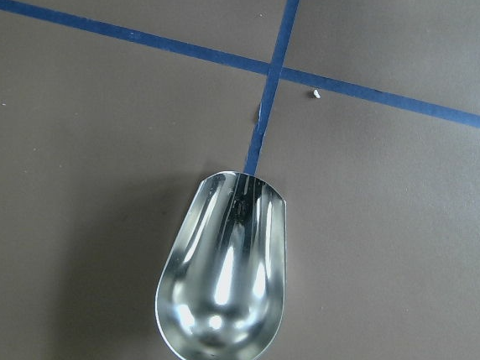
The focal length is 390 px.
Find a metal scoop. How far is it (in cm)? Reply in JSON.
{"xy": [219, 296], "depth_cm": 30.9}
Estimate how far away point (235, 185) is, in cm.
32.1
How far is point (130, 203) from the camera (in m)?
0.33
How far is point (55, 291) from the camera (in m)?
0.33
